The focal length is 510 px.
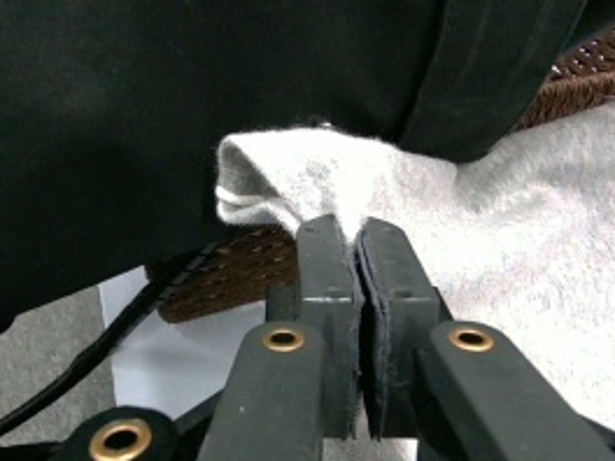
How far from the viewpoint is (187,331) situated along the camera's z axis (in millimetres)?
286

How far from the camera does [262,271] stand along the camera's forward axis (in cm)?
27.3

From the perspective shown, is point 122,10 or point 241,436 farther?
point 122,10

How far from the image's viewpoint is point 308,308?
80mm

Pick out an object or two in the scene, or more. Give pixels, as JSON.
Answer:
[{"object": "folded hem", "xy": [276, 185]}]

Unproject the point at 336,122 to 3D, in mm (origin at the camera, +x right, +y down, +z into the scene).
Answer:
(10, -36, 170)

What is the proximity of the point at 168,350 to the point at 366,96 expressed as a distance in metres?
0.184

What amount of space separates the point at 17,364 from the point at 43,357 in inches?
1.79

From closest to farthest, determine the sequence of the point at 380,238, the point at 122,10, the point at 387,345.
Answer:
the point at 387,345, the point at 380,238, the point at 122,10

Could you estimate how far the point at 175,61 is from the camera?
0.449 ft

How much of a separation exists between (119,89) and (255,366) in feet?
0.326

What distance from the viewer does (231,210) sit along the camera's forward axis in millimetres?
155

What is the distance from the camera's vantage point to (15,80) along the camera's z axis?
0.125 m

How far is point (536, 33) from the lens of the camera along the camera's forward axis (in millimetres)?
156

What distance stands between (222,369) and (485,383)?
0.229 m

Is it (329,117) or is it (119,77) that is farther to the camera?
(329,117)

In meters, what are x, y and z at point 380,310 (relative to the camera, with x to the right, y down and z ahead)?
(0.012, 0.013, 0.081)

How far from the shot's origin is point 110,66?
13.1 centimetres
